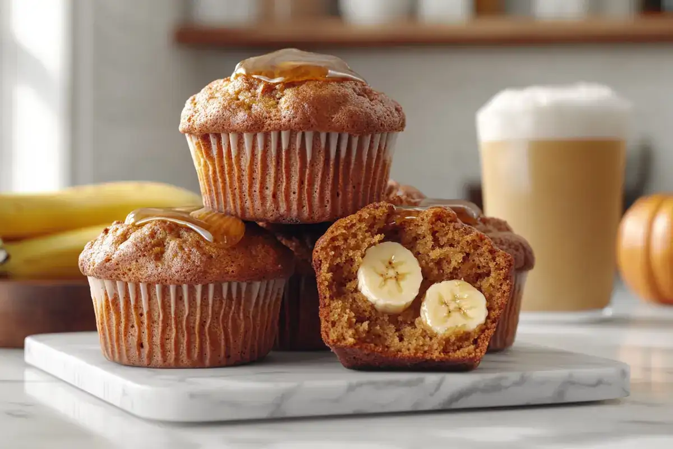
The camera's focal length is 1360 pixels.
Operator: Along whichever side is longest, how long is the golden brown muffin crust at pixel (290, 108)? A rough figure will do.
Robot: The overall length of the golden brown muffin crust at pixel (290, 108) works out to 8 centimeters.
Operator: Along whichever side is longest, how long is the white paper muffin liner at pixel (291, 173)? A rough figure will do.
Robot: The overall length of the white paper muffin liner at pixel (291, 173) works out to 7 centimeters.
Operator: Does the width of the muffin at pixel (290, 139) exceed 20 centimeters? (Y/N)
Robot: N
Operator: Estimate depth: the white paper muffin liner at pixel (291, 173). A rough figure will do.
Robot: Looking through the camera, the white paper muffin liner at pixel (291, 173) is about 49 centimeters away.
Operator: How far should the jaws open to grab the halved muffin at pixel (410, 289)? A rough figure will do.
Robot: To fit around the halved muffin at pixel (410, 289), the fingers should spread 7 centimeters.
